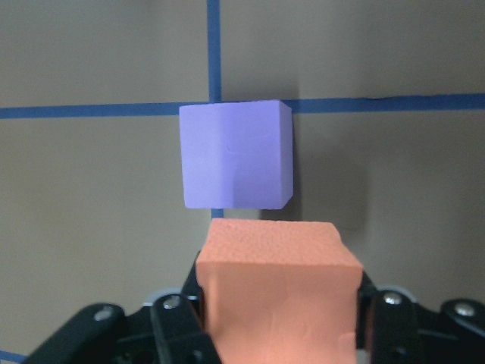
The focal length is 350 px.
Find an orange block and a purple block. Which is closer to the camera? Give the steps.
Orange block: at (280, 280), depth ~ 12.2 cm
Purple block: at (236, 144), depth ~ 19.9 cm
Comparison: 12.2 < 19.9
Answer: orange block
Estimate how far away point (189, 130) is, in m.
0.207
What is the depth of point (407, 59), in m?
0.227
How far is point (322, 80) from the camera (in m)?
0.243
